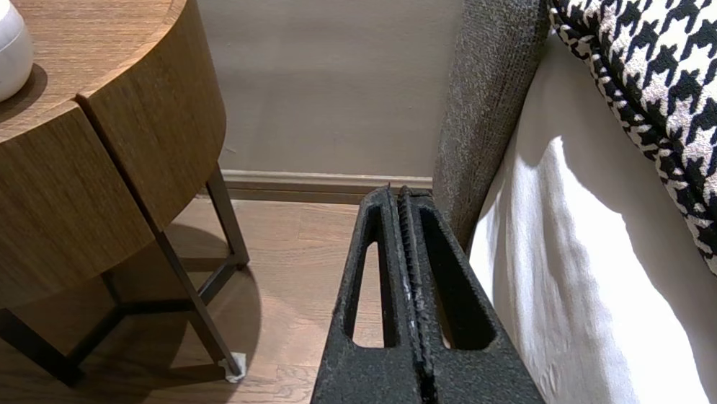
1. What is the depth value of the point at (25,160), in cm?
About 30.7 cm
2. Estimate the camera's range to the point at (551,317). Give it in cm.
About 34.8 cm
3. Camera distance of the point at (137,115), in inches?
About 14.4 in
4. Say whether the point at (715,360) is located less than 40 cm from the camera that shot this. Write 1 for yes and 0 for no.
1
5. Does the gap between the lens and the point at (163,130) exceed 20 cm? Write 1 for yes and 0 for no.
1
